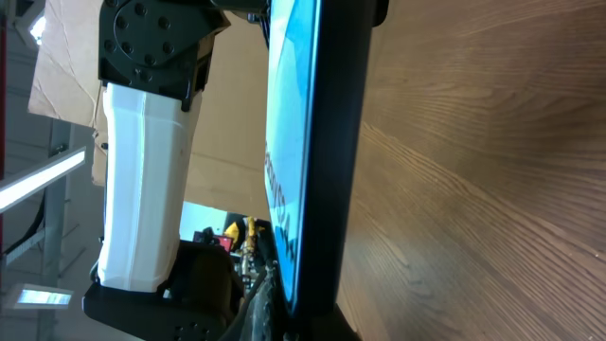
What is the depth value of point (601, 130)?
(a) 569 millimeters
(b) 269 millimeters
b
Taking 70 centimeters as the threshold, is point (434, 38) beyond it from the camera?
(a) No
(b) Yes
a
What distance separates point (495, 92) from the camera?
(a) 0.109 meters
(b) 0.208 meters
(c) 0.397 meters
c
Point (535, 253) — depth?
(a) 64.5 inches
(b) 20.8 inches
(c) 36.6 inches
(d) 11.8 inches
d
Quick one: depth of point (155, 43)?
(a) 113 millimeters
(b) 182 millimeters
b
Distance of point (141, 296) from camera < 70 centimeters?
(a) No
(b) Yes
b
